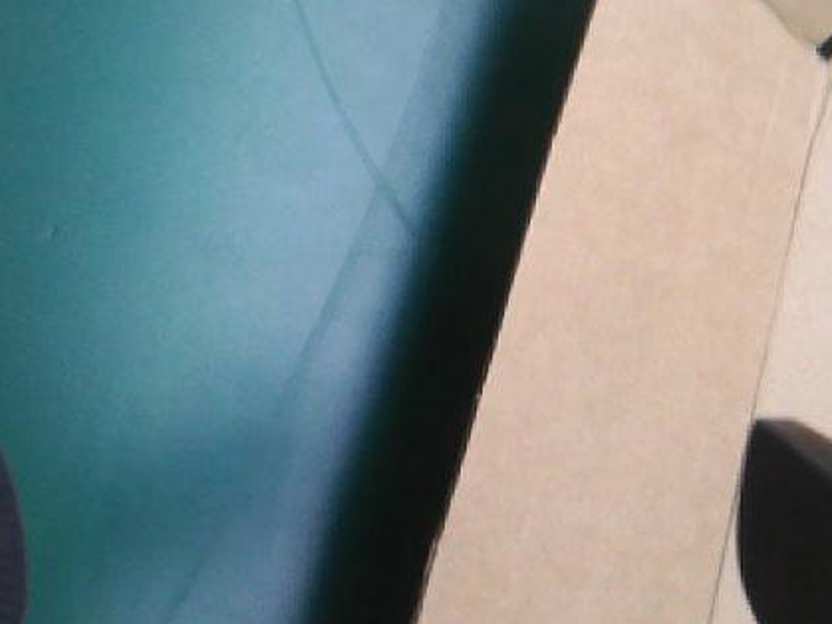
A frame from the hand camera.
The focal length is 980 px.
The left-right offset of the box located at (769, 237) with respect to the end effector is eleven centimetres right.
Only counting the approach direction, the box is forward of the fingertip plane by fifteen centimetres.
